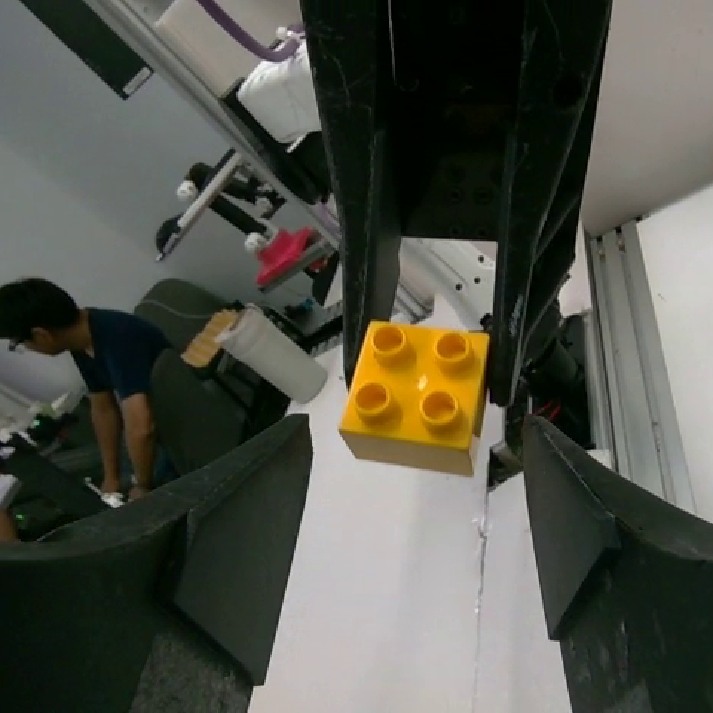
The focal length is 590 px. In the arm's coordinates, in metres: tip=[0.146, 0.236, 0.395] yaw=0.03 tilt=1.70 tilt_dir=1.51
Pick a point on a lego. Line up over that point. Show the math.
Lego: pixel (413, 412)
Spot straight below the gripper: (414, 427)
Offset right in the picture ≈ 0.008 m
Offset up in the picture ≈ -0.007 m (measured parallel to the ground, though from here the point appears above the landing spot)
Picture right, in the arm's axes = (cos(yaw), sin(yaw)) = (cos(0.03), sin(0.03)) = (1.000, 0.030)
Picture up, in the arm's axes = (-sin(yaw), cos(yaw)) = (-0.030, 1.000)
Move = offset right · picture right + offset up · picture up = 0.008 · (1.000, 0.030) + (-0.007) · (-0.030, 1.000) = (0.008, -0.007) m
Goal = tip + move = (0.146, 0.236) + (0.008, -0.007) = (0.154, 0.229) m
Distance to move = √(0.008² + (-0.007)²) = 0.011 m
Lined up already (within 0.02 m)? 0.011 < 0.02, so yes
